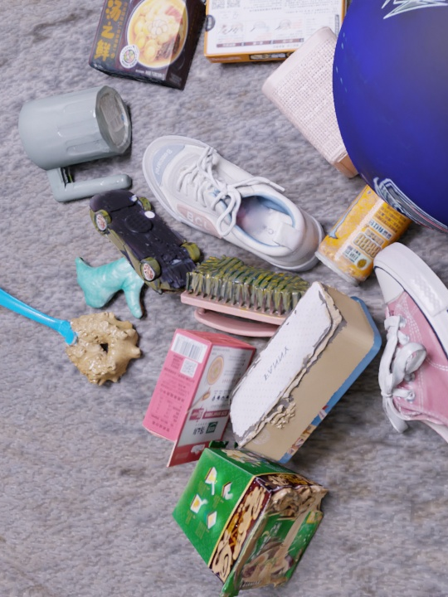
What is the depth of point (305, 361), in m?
0.696
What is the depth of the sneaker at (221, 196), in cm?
80.2
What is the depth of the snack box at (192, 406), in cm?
77.3
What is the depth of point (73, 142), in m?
0.854
